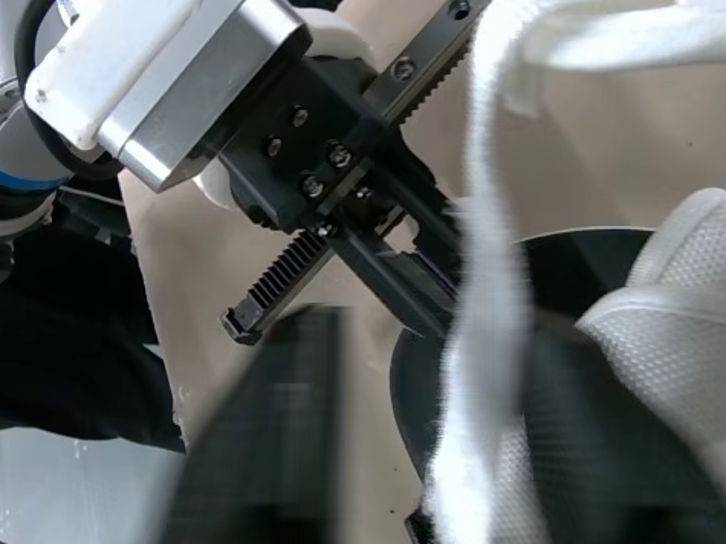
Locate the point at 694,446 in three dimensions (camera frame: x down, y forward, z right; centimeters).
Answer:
(2.0, 6.9, 3.8)

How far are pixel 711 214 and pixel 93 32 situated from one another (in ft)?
0.370

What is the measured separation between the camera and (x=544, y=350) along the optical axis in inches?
3.16

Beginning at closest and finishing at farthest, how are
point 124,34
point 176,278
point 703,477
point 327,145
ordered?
point 703,477
point 124,34
point 327,145
point 176,278

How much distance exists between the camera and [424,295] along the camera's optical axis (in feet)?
0.483

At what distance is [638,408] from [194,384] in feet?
0.725

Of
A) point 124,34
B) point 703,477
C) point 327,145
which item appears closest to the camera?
point 703,477

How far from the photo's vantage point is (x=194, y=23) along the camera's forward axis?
0.307 ft

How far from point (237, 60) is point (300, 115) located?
0.045 m

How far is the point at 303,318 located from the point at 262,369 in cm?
1.4

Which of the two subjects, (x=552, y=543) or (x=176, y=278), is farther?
(x=176, y=278)

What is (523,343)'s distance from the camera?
0.277ft

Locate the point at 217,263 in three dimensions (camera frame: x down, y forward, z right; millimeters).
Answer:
(-4, 272, -66)

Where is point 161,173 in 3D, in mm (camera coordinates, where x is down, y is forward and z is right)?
(-17, 103, -35)

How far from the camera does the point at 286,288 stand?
0.179 metres

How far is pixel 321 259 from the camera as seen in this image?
17.7 centimetres

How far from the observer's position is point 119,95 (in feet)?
0.314

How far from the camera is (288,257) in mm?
177

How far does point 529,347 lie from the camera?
8.3cm

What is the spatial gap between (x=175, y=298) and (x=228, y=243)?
0.042 meters

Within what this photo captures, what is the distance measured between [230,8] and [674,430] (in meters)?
0.087

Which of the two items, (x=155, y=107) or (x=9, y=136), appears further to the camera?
(x=9, y=136)

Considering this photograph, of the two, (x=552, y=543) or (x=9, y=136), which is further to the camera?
(x=9, y=136)
